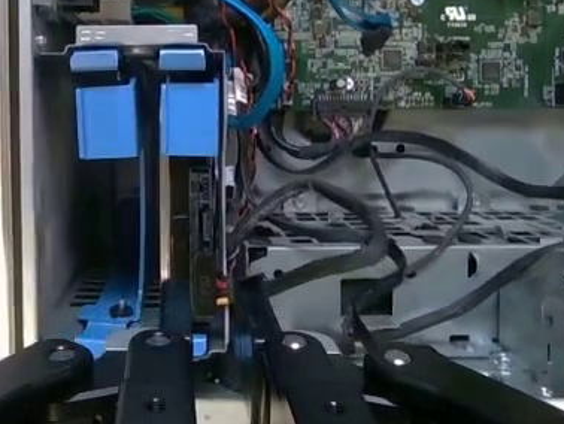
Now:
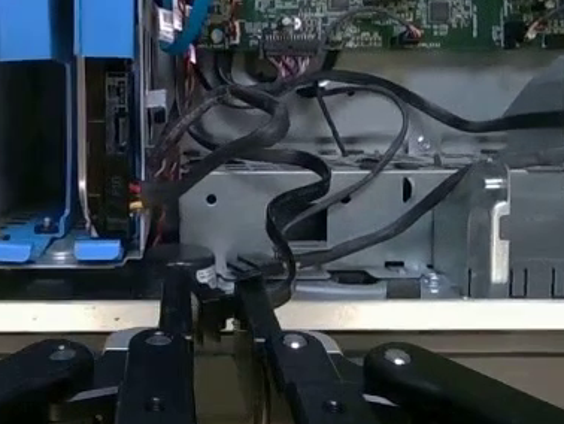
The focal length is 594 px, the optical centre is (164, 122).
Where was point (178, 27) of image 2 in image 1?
[241, 99]
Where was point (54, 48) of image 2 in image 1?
[139, 145]
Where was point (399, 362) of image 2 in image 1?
on the gripper
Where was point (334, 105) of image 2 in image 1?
[386, 163]
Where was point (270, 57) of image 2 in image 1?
[324, 118]
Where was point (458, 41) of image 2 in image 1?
[510, 100]
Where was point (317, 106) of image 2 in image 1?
[369, 165]
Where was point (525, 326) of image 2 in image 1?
out of view
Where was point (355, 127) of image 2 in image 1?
[407, 184]
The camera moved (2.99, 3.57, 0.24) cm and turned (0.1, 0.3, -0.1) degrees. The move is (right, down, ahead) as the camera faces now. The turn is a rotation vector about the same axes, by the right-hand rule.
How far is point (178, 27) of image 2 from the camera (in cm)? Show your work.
In image 1: (241, 99)
Lens distortion: small
Corrected for the turn = (241, 99) rotated by (-0.1, -0.3, 0.1) degrees = (238, 100)
Shift in y = 100 - 27 = 73 px
Pixels from centre = 100 - 122 = -22 px
Depth = (focal length * move down - pixels from centre * move ahead) / shift = (594 * 3.57 - (-22) * 0.24) / 73 = (2120.58 - (-5.28)) / 73 = 2125.86 / 73 = 29.1 cm
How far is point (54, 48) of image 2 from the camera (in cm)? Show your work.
In image 1: (139, 145)
Lens distortion: small
Corrected for the turn = (139, 145) rotated by (-0.1, -0.3, 0.1) degrees = (136, 146)
Shift in y = 146 - 48 = 98 px
Pixels from centre = 146 - 122 = 24 px
Depth = (focal length * move down - pixels from centre * move ahead) / shift = (594 * 3.57 - 24 * 0.24) / 98 = (2120.58 - 5.76) / 98 = 2114.82 / 98 = 21.6 cm
